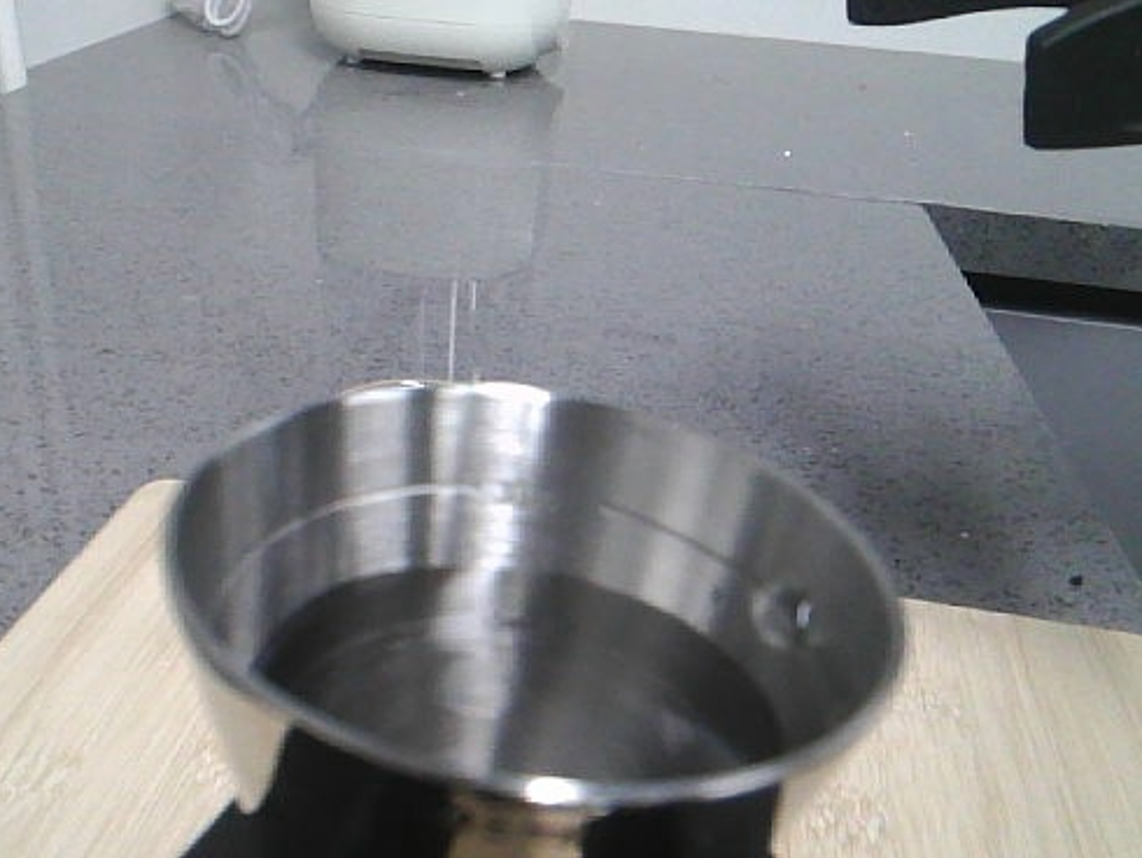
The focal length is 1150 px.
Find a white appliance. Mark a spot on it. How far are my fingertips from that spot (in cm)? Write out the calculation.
Where the fingertips would meet: pixel (472, 802), depth ~ 11.6 cm
White appliance: pixel (488, 19), depth ~ 89.5 cm
Forward = object depth - fingertip depth = 89.5 - 11.6 = 77.9 cm
Right of the fingertips ~ 0.9 cm
Down from the fingertips ~ -38.7 cm
Distance = sqrt(forward**2 + right**2 + down**2) = sqrt(77.9**2 + 0.9**2 + (-38.7)**2) = 87.0 cm
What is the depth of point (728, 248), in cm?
61.0
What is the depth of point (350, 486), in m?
0.095
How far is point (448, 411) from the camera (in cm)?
9.7
